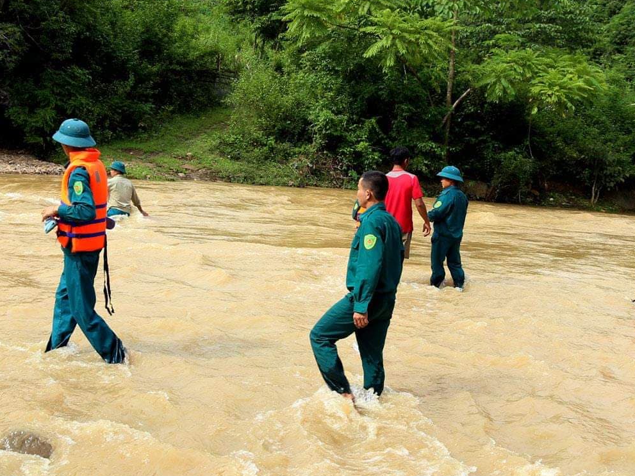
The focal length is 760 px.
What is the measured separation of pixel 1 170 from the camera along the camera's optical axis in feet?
74.5

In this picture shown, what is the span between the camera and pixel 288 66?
92.2 ft

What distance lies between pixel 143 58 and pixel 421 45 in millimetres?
13259

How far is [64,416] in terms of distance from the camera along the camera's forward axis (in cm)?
528

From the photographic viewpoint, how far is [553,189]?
2716 cm

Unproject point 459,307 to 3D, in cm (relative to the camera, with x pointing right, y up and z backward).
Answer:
(178, -87, -960)

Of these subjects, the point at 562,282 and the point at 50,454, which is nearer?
the point at 50,454

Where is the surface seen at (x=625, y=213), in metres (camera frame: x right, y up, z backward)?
(10.36, 0.84, -25.83)

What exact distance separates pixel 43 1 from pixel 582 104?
18647 millimetres

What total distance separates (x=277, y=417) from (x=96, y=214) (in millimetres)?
2208

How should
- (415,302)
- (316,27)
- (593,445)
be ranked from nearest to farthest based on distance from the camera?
(593,445), (415,302), (316,27)

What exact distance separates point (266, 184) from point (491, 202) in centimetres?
761

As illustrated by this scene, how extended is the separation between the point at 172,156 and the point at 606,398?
21.2m

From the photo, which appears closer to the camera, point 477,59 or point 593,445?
point 593,445

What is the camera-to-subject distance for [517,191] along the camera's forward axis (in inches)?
1029

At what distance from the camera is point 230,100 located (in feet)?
89.7

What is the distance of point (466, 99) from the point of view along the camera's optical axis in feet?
84.7

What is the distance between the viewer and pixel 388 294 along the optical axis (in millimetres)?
5779

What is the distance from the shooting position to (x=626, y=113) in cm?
2693

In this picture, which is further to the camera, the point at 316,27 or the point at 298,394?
the point at 316,27

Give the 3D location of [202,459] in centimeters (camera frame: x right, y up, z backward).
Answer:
(-73, -139, -476)

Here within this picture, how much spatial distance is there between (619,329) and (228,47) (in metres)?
26.4

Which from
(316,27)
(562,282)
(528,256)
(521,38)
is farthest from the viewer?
(521,38)
